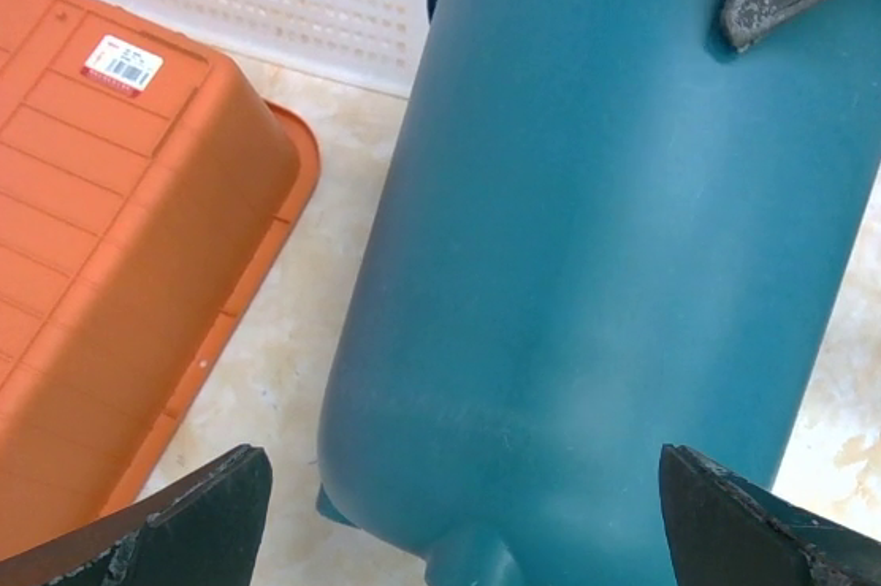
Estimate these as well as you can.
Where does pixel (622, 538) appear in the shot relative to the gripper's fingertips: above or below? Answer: below
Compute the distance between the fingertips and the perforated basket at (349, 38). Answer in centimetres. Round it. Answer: 44 centimeters
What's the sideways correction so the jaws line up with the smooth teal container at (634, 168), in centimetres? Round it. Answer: 6 centimeters to the right
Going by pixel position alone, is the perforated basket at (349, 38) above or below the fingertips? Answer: above
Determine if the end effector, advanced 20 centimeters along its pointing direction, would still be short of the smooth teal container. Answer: no
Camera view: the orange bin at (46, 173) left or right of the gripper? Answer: left
